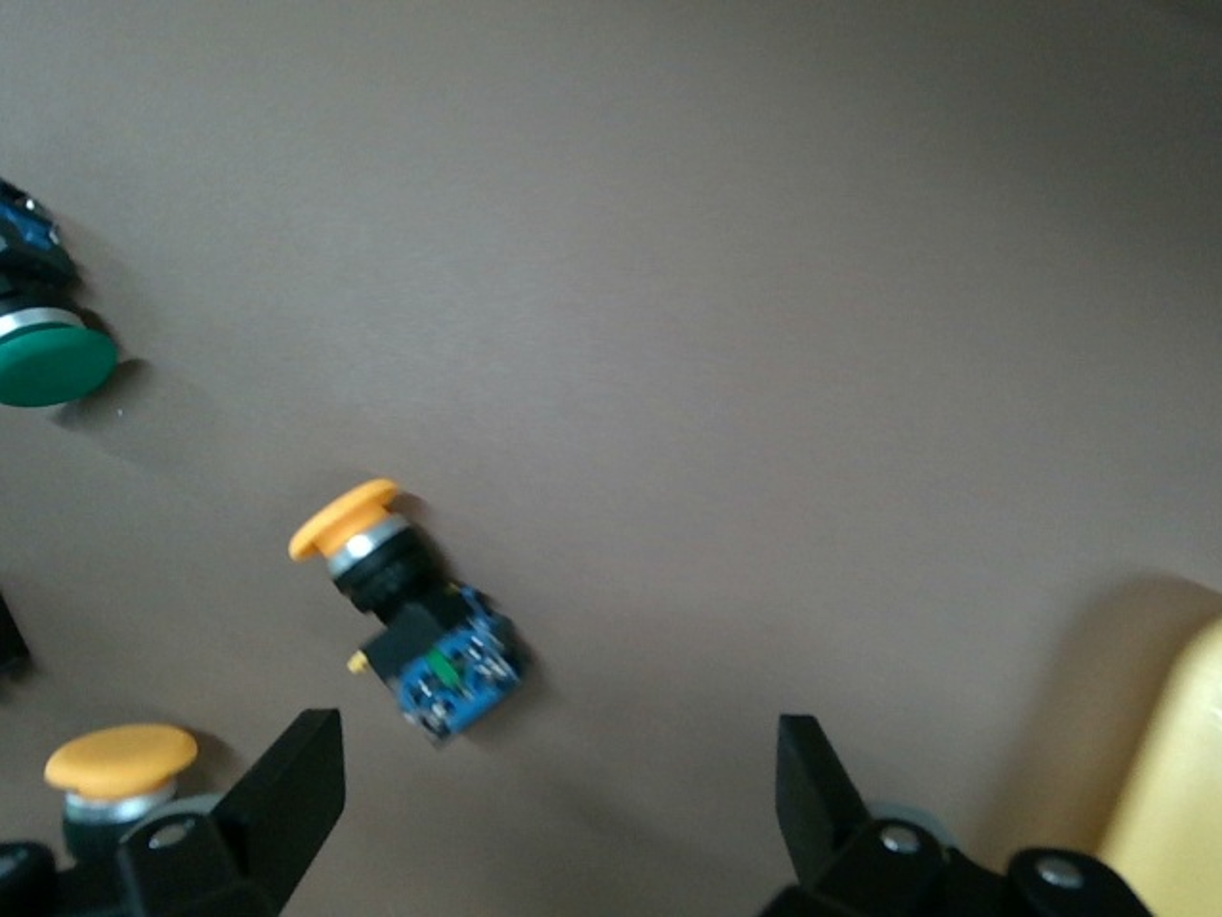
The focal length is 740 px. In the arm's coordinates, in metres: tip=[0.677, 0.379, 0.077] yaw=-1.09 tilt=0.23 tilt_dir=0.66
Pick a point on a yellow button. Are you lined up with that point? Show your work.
Yellow button: at (121, 763)
Going straight down, the gripper lands at: (591, 667)
Error right in the picture ≈ -0.138 m
Error up in the picture ≈ -0.023 m
Picture right, in the arm's axes = (cos(yaw), sin(yaw)) = (cos(-1.09), sin(-1.09)) = (0.462, -0.887)
Picture up, in the arm's axes = (-sin(yaw), cos(yaw)) = (0.887, 0.462)
Move = error right · picture right + error up · picture up = -0.138 · (0.462, -0.887) + (-0.023) · (0.887, 0.462) = (-0.084, 0.112) m
Goal = tip + move = (0.677, 0.379) + (-0.084, 0.112) = (0.593, 0.491) m
Distance to move = √((-0.084)² + 0.112²) = 0.140 m
Lined up (within 0.02 m)? 0.140 ≥ 0.02, so no
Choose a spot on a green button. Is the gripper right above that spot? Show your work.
Green button: at (52, 363)
Going straight down, the gripper lands at: (591, 667)
Error right in the picture ≈ -0.169 m
Error up in the picture ≈ 0.100 m
Picture right, in the arm's axes = (cos(yaw), sin(yaw)) = (cos(-1.09), sin(-1.09)) = (0.462, -0.887)
Picture up, in the arm's axes = (-sin(yaw), cos(yaw)) = (0.887, 0.462)
Move = error right · picture right + error up · picture up = -0.169 · (0.462, -0.887) + 0.100 · (0.887, 0.462) = (0.011, 0.196) m
Goal = tip + move = (0.677, 0.379) + (0.011, 0.196) = (0.688, 0.575) m
Distance to move = √(0.011² + 0.196²) = 0.196 m
Lined up (within 0.02 m)? 0.196 ≥ 0.02, so no
